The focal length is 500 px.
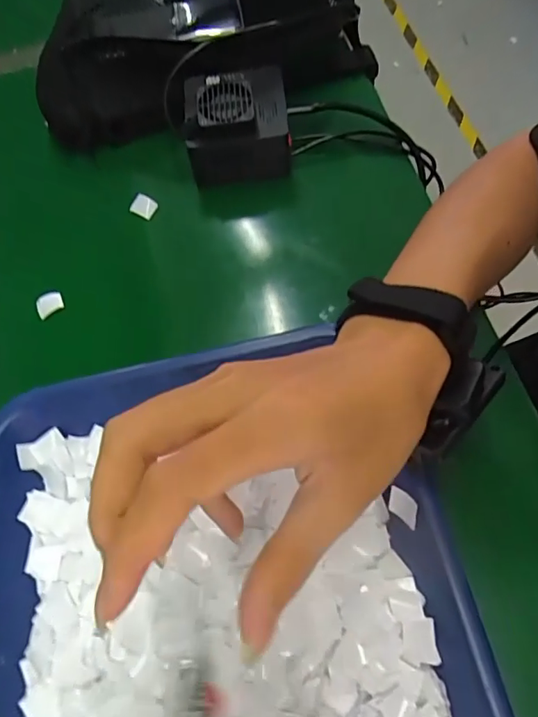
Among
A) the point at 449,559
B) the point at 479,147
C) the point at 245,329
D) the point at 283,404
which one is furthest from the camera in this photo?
the point at 479,147

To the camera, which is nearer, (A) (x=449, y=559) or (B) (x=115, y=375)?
(A) (x=449, y=559)

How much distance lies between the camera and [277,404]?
0.546 ft

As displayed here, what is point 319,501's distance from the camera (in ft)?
0.61

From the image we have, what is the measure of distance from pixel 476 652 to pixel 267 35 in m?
0.42

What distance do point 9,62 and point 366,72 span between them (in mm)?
342

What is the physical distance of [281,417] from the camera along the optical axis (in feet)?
0.54

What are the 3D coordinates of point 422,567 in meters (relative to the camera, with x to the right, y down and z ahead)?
(0.079, 0.107, 0.269)

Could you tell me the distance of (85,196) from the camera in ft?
1.75

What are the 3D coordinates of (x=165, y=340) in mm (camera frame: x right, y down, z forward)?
(-147, -26, 701)

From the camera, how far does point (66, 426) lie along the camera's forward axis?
0.32 metres

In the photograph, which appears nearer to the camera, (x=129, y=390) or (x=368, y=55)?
(x=129, y=390)

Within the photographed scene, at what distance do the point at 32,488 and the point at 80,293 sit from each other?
0.39 metres

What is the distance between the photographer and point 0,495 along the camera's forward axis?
0.29 meters

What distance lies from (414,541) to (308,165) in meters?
0.29

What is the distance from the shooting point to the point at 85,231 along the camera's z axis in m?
0.57

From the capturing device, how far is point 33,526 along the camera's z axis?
29.4cm

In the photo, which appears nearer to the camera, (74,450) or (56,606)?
(56,606)

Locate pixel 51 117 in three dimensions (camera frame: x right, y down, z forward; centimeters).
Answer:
(-17.9, -19.9, 38.8)

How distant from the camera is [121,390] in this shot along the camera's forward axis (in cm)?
31.5

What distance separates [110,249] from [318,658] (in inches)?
19.22

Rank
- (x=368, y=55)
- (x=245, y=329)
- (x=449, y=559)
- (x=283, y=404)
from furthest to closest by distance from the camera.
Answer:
(x=245, y=329), (x=368, y=55), (x=449, y=559), (x=283, y=404)

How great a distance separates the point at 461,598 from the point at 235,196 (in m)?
0.32
